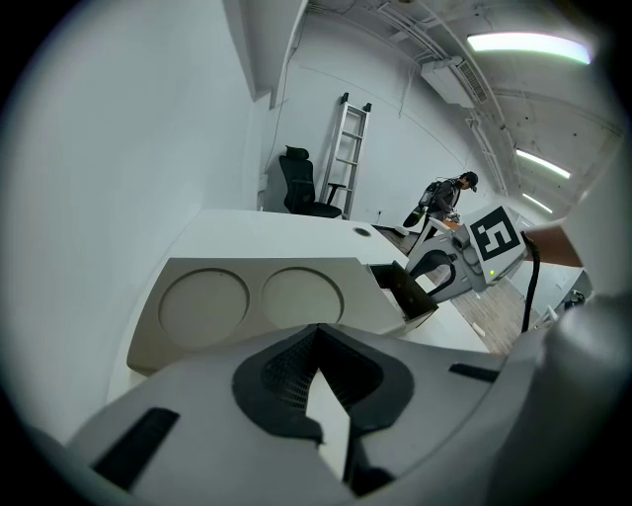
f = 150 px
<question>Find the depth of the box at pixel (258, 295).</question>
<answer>12.6 cm.</answer>
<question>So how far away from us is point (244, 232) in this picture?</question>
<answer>I'd estimate 32.9 cm.</answer>
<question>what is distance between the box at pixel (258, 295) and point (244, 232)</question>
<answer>Approximately 25.0 cm.</answer>
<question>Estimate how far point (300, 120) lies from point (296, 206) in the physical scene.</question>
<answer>It's about 113.8 cm.</answer>
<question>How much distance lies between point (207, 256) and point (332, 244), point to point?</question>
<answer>Close to 28.4 cm.</answer>
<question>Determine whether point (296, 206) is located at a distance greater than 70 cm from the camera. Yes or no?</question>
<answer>Yes.</answer>
